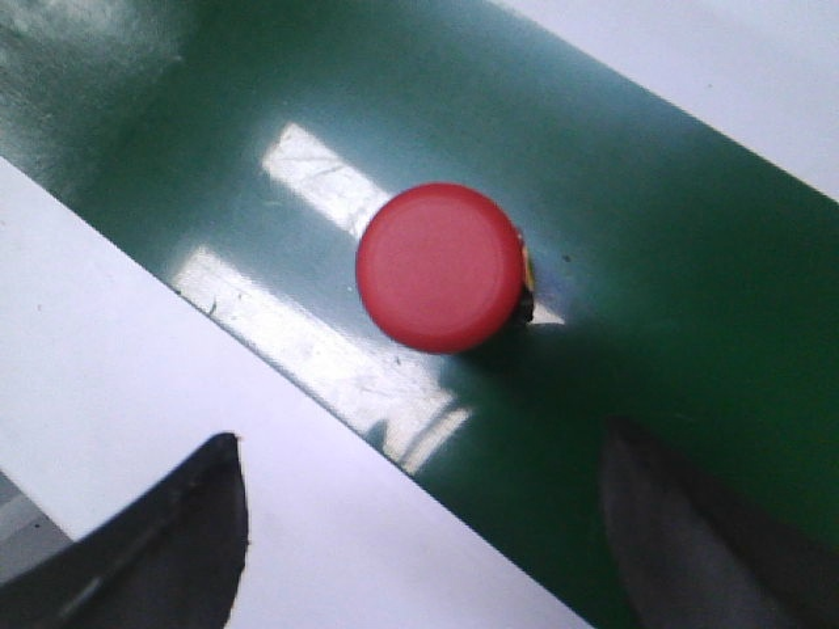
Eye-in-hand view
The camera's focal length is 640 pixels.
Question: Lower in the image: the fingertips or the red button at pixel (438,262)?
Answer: the fingertips

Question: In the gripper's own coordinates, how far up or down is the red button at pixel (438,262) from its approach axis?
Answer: up 1.4 inches

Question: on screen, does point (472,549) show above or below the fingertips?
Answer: below

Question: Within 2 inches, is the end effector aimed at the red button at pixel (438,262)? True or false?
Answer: true

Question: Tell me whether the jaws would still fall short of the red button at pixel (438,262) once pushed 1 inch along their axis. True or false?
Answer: false

